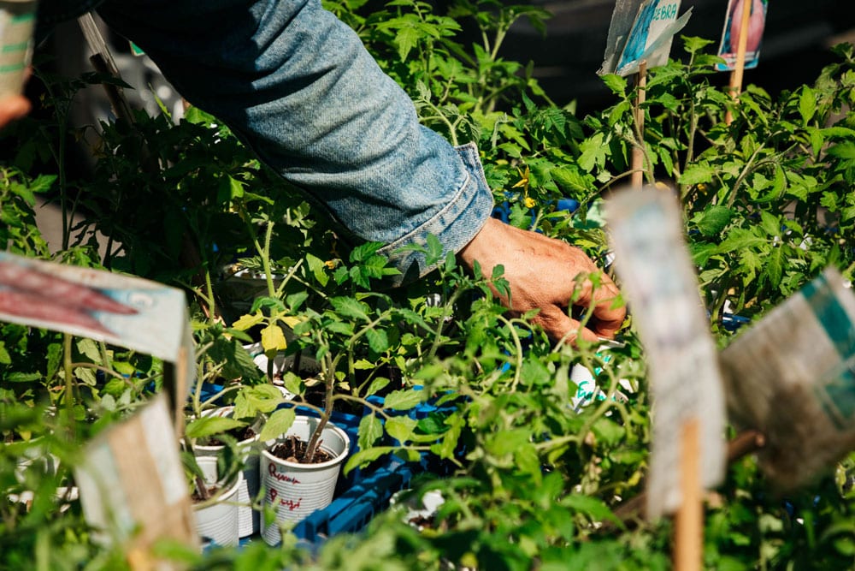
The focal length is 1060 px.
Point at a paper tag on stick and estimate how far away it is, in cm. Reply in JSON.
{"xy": [669, 340], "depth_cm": 52.2}
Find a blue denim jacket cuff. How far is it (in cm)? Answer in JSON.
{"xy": [447, 222], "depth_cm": 92.4}
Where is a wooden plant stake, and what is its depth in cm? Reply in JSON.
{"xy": [639, 127], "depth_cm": 100.9}
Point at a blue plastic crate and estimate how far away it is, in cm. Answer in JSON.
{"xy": [356, 502], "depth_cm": 78.3}
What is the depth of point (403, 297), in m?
0.984
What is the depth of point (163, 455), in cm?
55.5
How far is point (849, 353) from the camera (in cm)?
57.7
